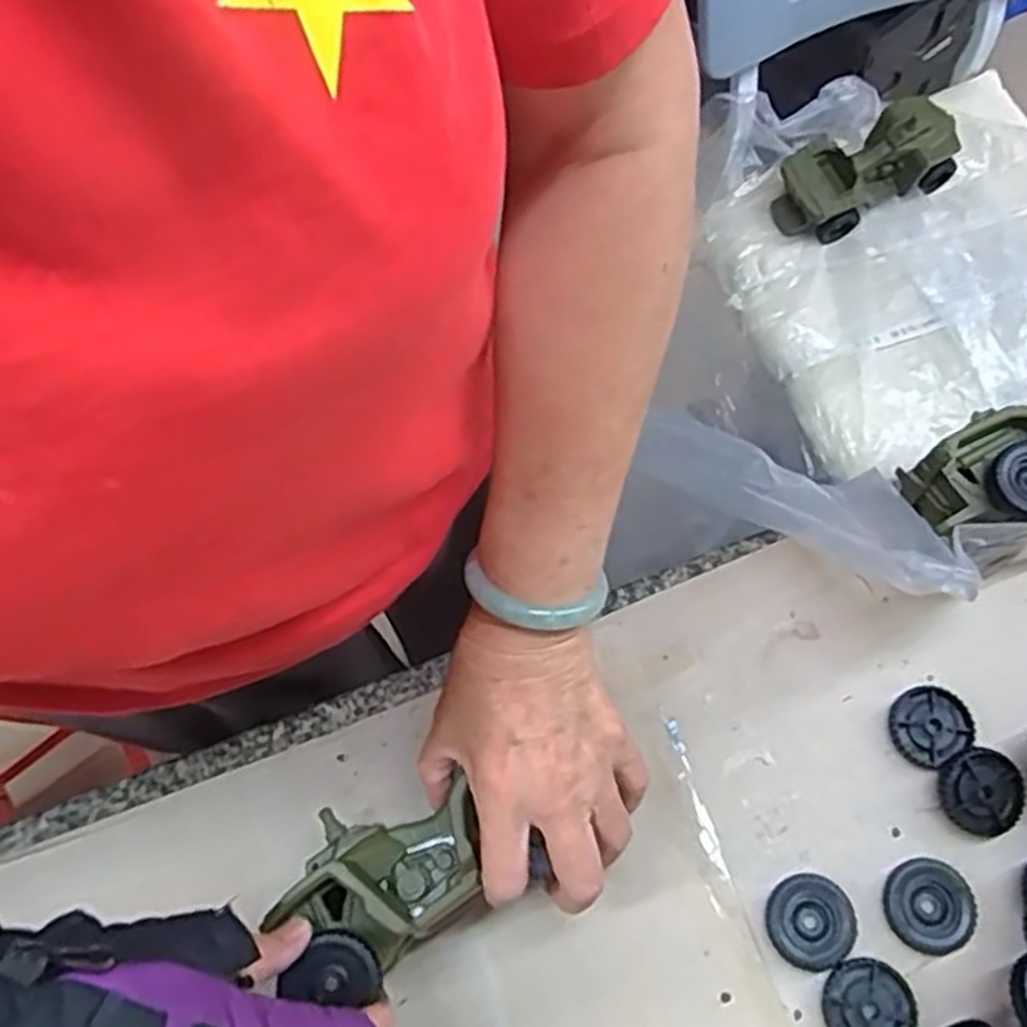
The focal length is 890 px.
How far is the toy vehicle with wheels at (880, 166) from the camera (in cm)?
90.0
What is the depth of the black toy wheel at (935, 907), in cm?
45.4
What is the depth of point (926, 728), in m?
0.485
